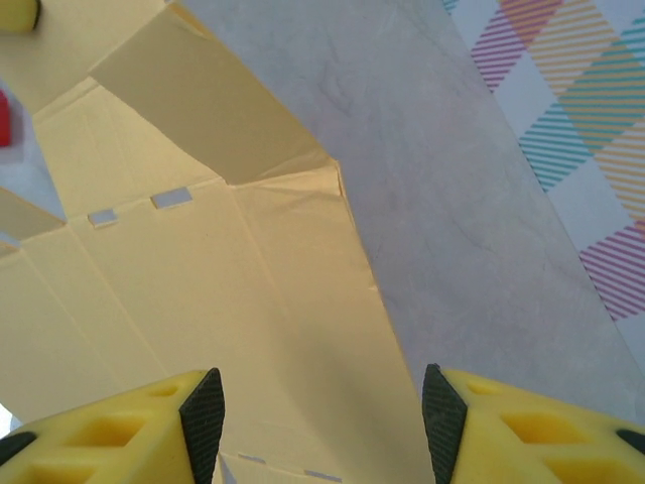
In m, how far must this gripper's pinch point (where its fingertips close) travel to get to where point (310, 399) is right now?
0.068

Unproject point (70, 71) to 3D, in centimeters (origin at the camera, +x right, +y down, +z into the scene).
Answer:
(-8.4, -5.8, 13.3)

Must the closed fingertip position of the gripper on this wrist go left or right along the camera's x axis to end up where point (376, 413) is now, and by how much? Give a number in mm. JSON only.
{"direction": "right", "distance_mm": 19}

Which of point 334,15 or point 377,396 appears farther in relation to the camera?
point 334,15

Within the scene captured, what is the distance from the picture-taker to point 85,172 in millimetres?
152

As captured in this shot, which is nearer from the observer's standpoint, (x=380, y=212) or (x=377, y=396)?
(x=377, y=396)

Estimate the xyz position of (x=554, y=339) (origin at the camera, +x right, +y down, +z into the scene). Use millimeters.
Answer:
(257, 104, 426)

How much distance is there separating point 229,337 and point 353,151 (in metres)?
0.369

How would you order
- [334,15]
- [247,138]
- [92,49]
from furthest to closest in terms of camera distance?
1. [334,15]
2. [92,49]
3. [247,138]

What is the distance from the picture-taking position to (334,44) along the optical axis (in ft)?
1.862

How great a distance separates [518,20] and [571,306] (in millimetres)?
376

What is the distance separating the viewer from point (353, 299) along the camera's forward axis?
4.58 inches

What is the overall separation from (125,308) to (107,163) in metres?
0.070

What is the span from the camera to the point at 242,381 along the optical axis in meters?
0.173

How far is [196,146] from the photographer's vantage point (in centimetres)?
11.1

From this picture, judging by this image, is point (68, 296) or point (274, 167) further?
point (68, 296)

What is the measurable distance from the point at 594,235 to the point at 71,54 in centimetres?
52.6

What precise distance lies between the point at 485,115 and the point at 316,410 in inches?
20.95

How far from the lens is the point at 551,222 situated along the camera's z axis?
1.634 ft

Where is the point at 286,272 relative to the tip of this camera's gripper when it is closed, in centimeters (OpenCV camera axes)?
(-1.1, -2.6, 3.3)

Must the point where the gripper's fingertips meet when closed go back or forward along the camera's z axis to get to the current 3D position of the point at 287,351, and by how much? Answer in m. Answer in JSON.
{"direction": "forward", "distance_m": 0.054}

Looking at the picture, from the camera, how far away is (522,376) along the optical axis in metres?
0.401

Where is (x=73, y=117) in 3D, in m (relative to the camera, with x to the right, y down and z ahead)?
(-0.089, -0.046, 0.143)

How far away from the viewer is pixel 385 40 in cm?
59.3

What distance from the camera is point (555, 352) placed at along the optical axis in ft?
1.376

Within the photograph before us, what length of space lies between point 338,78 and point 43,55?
1.484 feet

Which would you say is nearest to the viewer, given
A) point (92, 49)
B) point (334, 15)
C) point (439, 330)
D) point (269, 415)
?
point (92, 49)
